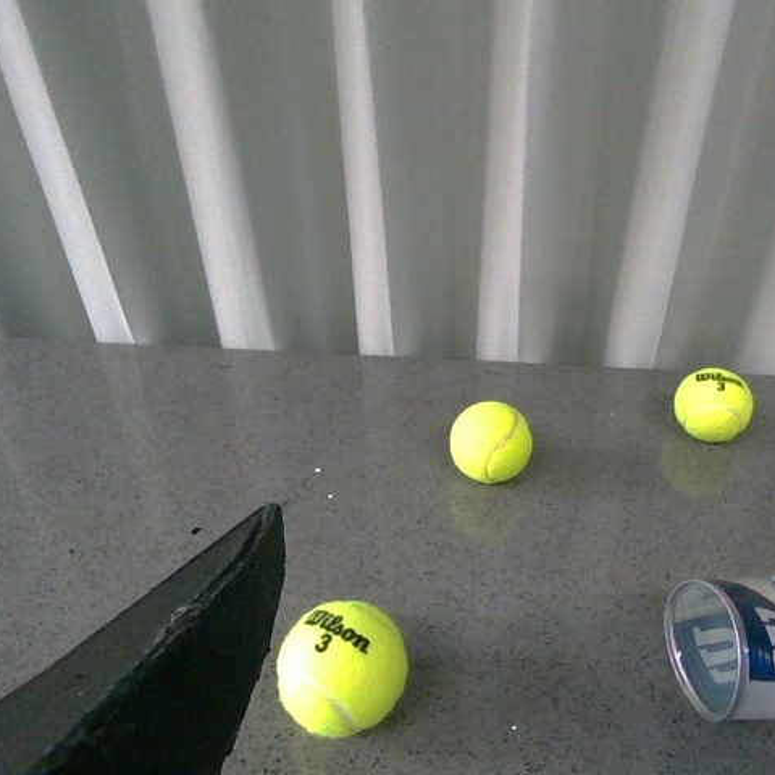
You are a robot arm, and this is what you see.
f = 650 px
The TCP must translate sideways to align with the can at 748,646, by 0.122 metres to the right.
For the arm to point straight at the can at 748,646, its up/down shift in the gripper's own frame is 0.193 metres down.
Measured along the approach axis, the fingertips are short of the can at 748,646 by 0.132 metres.
